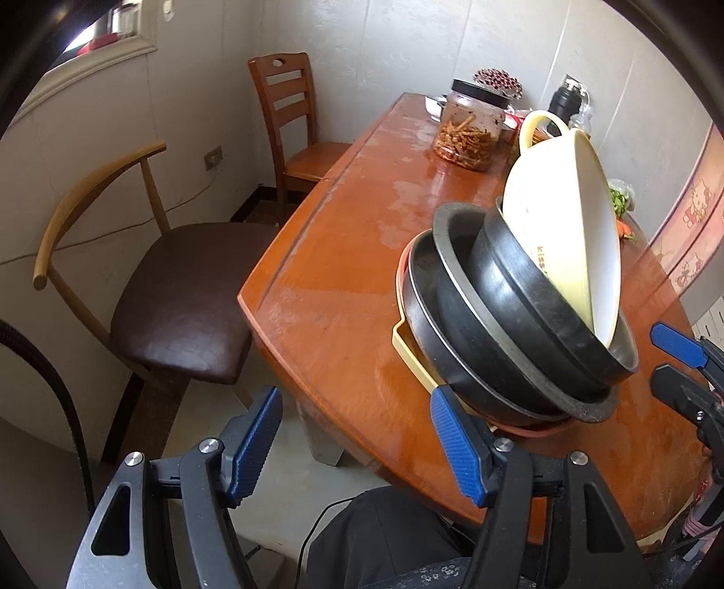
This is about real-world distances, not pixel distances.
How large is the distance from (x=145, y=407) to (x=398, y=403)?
1041 mm

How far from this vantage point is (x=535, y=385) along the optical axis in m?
0.08

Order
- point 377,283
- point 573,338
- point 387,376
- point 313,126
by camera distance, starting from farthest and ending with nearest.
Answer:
point 313,126 > point 377,283 > point 387,376 > point 573,338

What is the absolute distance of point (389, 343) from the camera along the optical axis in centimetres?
17.3

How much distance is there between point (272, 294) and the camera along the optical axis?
0.18m

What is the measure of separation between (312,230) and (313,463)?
2.482 ft

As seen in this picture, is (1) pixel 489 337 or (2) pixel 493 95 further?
(2) pixel 493 95

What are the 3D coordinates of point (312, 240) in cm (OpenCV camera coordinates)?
(-3.8, -6.2, 22.1)

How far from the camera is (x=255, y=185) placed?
1.32 m

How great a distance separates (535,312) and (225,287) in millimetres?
605

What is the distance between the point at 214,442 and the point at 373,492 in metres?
0.40

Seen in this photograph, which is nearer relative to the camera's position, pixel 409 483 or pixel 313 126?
pixel 409 483

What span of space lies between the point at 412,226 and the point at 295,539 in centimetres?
86.6

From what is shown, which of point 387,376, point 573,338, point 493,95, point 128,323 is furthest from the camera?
point 128,323

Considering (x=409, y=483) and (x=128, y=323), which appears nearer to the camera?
(x=409, y=483)

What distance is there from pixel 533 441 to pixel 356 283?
16.5 cm

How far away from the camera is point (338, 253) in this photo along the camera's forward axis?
0.21m

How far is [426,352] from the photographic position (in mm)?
112

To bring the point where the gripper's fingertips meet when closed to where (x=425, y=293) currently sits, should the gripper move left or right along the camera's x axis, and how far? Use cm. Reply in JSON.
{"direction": "right", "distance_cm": 2.9}

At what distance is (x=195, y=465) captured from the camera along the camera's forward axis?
0.207ft

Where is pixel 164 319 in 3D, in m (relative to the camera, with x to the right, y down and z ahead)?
(-0.426, 0.007, 0.499)

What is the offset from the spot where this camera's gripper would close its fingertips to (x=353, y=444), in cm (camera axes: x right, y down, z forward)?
(-0.3, 3.4, 0.9)

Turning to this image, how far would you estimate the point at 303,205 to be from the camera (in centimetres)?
25.2

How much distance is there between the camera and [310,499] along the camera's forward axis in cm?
69.5

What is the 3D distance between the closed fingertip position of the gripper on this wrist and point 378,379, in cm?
3.0

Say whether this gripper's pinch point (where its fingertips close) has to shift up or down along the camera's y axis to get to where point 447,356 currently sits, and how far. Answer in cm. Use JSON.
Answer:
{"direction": "up", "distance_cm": 1.9}

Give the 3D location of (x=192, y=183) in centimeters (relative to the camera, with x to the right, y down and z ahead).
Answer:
(-63.1, -50.2, 82.6)
